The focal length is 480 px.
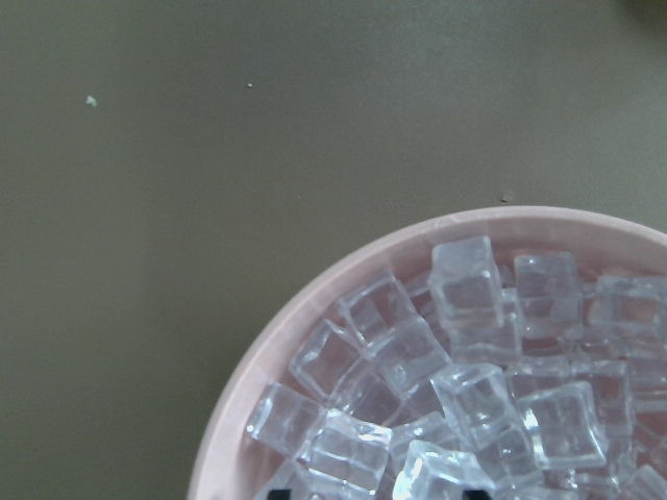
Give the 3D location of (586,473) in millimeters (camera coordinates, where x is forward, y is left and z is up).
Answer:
(166, -87, -78)

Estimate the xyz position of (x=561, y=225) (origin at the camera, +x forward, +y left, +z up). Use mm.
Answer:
(149, -70, 7)

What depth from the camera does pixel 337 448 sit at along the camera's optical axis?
0.562 feet

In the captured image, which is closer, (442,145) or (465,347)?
(465,347)

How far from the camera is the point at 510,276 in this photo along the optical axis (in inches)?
6.69

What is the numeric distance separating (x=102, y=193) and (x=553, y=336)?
22.1 centimetres

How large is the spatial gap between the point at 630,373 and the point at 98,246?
24.2cm

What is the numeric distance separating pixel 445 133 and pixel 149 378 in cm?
19.3

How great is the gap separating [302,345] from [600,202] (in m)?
0.17

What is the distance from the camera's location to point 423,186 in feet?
0.80

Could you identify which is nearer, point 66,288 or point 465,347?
point 465,347

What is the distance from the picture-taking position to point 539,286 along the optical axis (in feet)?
0.56

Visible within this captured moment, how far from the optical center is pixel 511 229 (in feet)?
0.51

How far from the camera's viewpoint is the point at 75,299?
9.69 inches

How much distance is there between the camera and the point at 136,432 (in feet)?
0.79

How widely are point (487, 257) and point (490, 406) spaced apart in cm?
5.3

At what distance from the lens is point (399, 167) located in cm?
24.4

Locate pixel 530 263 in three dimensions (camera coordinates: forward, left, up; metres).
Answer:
(0.168, -0.068, -0.005)

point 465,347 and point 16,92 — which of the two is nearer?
point 465,347

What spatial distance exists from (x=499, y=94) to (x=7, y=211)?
26.1cm

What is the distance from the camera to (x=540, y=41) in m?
0.24
